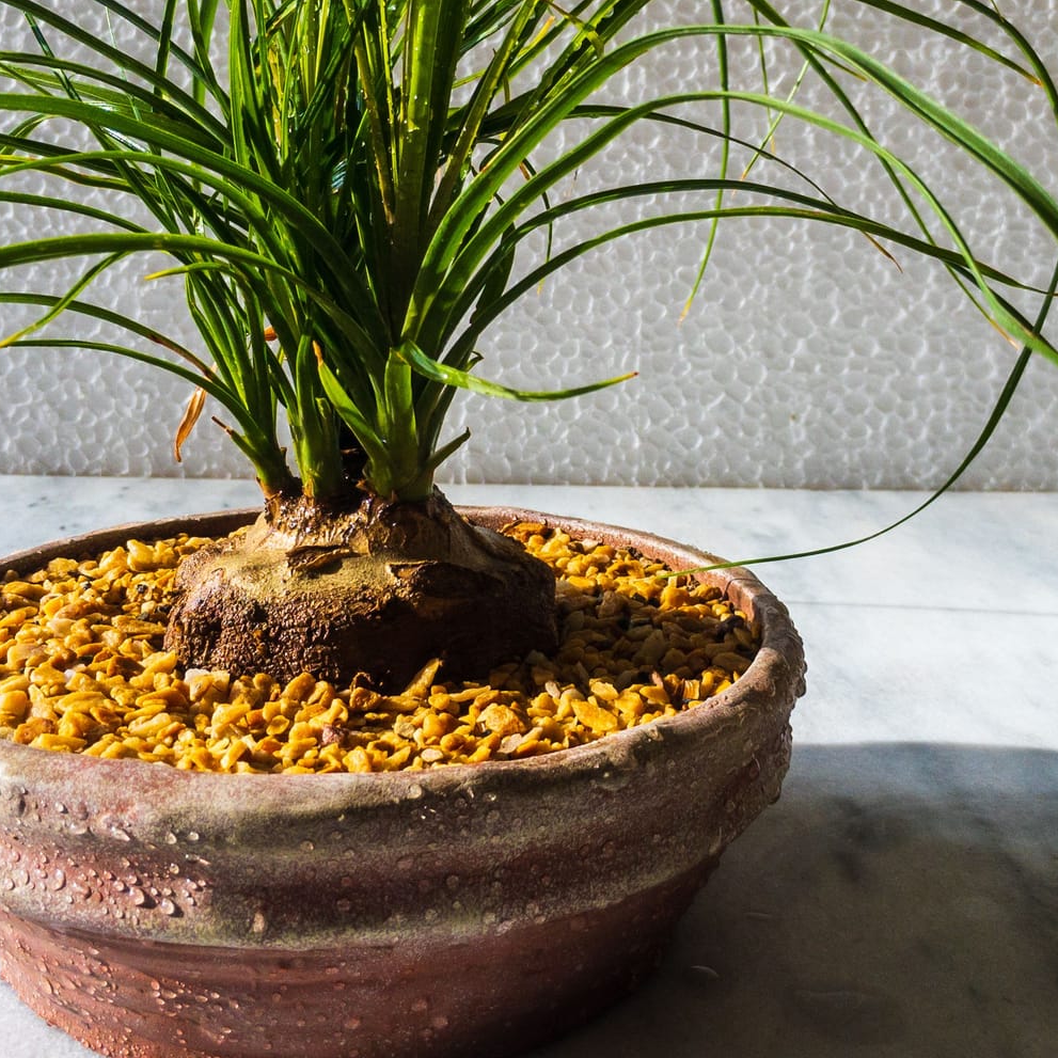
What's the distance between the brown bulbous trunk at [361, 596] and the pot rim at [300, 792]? 7.8 cm
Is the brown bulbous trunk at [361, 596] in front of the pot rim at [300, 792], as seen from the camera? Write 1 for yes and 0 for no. 0
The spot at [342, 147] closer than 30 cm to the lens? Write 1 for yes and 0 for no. 0
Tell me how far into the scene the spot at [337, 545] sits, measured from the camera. 46.6 cm
